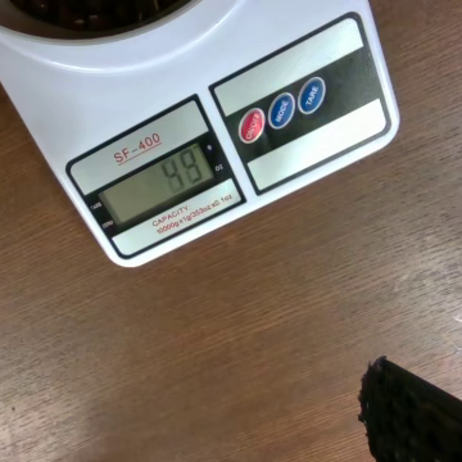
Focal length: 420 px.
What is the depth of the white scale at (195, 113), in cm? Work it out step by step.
Physical size ≈ 16.5 cm
Edge pixels: (31, 133), (394, 133)
Apparent size = 394 − 31 = 363 px
Depth = focal length × physical size / apparent size = 420 × 16.5 / 363 = 19.1 cm
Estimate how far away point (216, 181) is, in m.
0.197
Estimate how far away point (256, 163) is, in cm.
19.4
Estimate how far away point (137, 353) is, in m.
0.242
